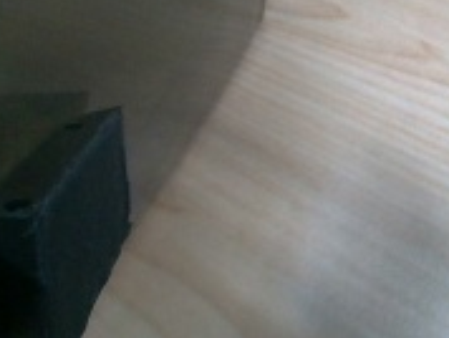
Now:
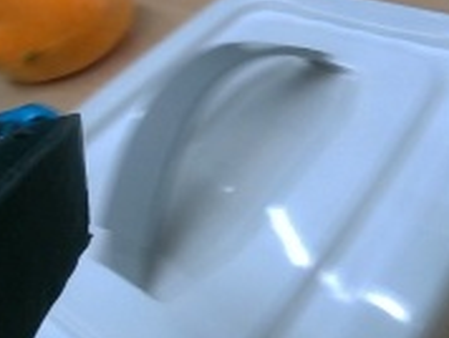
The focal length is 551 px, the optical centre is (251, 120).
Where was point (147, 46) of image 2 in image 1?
out of view
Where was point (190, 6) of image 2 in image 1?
out of view
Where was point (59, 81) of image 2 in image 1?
out of view
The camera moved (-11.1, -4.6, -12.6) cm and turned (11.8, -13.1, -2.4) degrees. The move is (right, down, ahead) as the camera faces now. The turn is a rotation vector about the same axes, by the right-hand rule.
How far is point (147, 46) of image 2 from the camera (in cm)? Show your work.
In image 1: out of view, so can't triangulate
Estimated depth ≈ 52.8 cm
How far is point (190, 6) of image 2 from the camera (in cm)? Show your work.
In image 1: out of view, so can't triangulate
Estimated depth ≈ 57.3 cm
